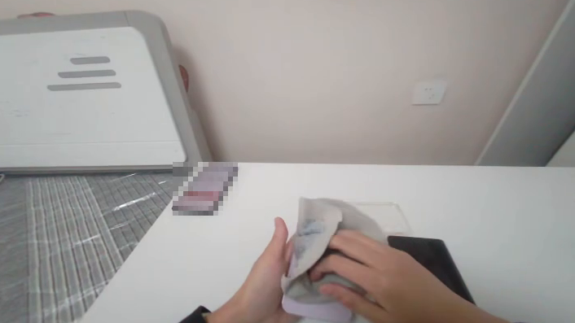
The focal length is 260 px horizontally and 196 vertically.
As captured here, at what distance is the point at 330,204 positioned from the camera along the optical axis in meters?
0.326

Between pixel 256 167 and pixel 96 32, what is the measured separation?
0.580 meters

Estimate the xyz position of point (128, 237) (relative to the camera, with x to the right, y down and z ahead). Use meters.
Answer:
(-0.375, 0.234, 0.617)

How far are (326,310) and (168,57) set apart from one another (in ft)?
2.314

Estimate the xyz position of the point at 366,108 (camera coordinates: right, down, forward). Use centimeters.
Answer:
(27.5, -24.9, 90.4)

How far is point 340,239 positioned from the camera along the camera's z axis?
0.268 metres

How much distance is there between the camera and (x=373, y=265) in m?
0.246

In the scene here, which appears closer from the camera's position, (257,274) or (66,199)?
(257,274)

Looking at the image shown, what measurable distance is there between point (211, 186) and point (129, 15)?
21.52 inches

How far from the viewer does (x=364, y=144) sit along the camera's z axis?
0.998 metres

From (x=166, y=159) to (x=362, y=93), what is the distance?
70.9 centimetres

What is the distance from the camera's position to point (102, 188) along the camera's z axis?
79.8 centimetres

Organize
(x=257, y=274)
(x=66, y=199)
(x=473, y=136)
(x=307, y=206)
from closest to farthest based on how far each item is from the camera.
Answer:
(x=257, y=274) < (x=307, y=206) < (x=66, y=199) < (x=473, y=136)

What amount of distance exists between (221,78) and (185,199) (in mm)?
615

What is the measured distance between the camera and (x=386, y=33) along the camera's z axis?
705mm

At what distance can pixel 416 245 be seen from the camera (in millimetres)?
379

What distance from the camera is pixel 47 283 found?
521 millimetres

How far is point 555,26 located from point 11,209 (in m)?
1.603

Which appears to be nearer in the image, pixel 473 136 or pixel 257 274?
pixel 257 274

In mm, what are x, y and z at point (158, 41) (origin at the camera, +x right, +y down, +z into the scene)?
(-309, -381, 566)

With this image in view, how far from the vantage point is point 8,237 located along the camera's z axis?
0.638 meters

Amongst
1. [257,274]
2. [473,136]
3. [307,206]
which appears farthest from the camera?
[473,136]

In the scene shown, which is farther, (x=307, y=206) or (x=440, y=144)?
(x=440, y=144)
